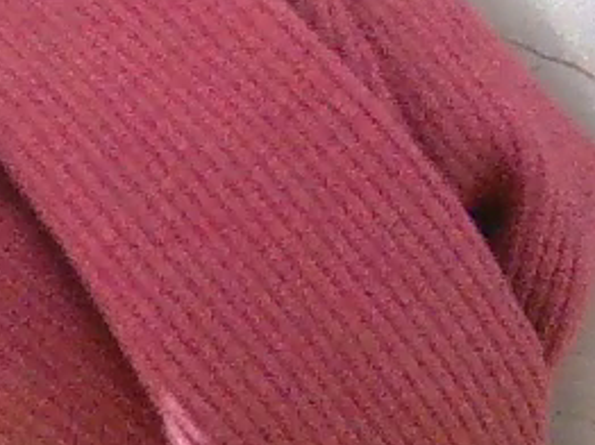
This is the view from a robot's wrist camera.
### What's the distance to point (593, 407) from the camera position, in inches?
roughly 4.1 inches

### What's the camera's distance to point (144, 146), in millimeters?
roughly 76 millimeters

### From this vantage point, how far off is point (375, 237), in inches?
roughly 3.1 inches

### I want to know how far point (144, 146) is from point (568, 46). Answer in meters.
roughly 0.047 meters

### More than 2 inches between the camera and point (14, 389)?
yes

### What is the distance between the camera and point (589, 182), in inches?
roughly 3.7 inches

